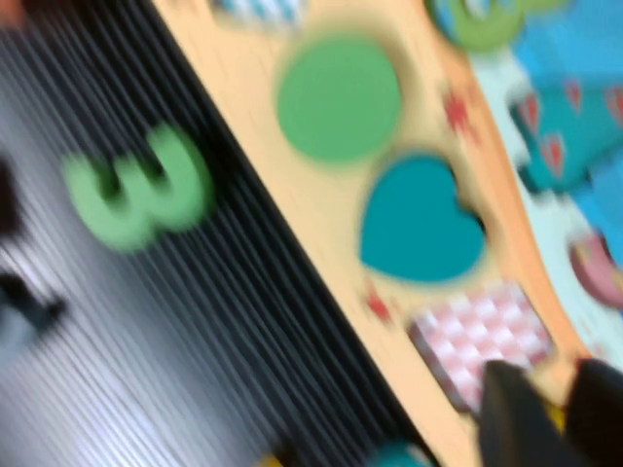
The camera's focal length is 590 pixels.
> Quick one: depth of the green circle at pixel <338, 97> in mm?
~183 millimetres
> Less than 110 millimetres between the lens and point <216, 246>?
nope
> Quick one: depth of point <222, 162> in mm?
~191 millimetres
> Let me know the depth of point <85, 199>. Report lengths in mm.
~191 millimetres
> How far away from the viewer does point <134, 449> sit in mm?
~210 millimetres
